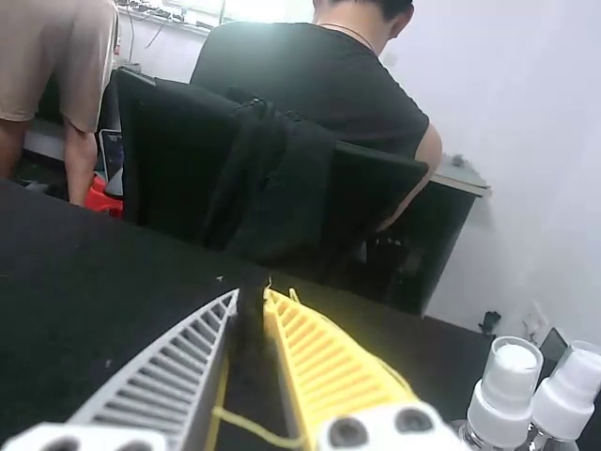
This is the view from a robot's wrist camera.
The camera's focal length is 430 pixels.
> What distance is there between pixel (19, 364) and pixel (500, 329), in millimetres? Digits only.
1893
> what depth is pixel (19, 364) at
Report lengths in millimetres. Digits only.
291
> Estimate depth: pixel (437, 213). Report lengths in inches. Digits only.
71.1
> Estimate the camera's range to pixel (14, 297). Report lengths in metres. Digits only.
0.351
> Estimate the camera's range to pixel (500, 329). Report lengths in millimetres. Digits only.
1804
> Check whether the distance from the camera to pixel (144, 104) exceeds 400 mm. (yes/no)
yes
